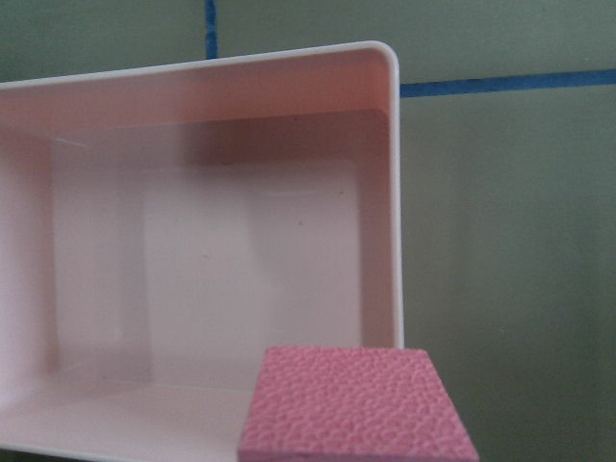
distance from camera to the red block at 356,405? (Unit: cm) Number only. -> 11.2
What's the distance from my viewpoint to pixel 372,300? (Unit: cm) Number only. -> 33.8
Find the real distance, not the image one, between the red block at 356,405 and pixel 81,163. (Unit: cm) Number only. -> 37.1
